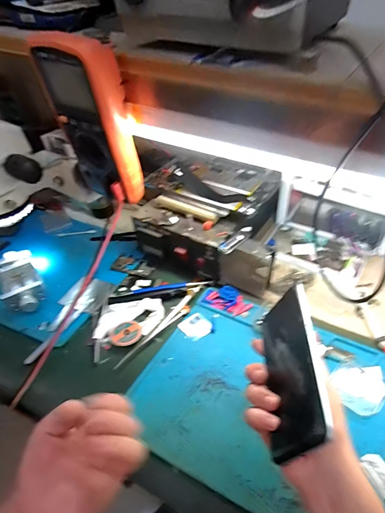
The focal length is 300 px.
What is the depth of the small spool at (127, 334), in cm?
43.8
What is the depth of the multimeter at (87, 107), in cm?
37.2
